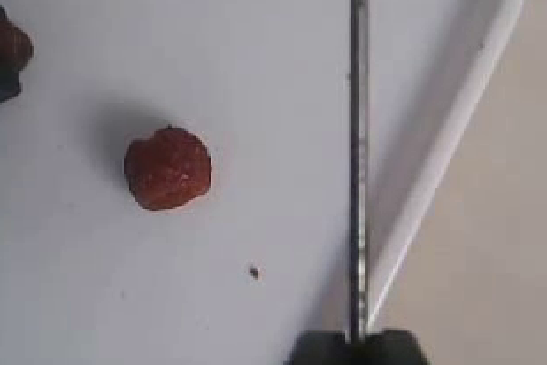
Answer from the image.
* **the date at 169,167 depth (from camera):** 25 cm
